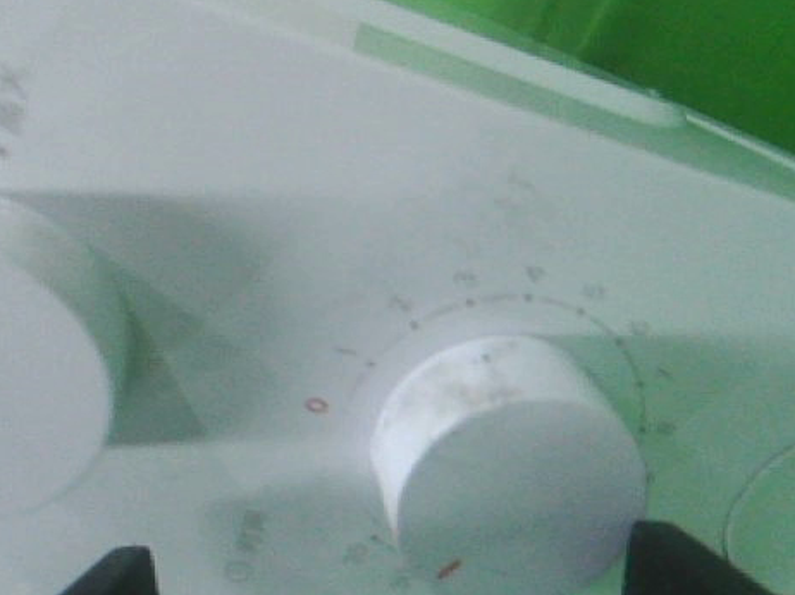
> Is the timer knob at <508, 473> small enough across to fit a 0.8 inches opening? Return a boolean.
false
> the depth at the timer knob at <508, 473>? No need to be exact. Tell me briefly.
Estimated at 4 inches.
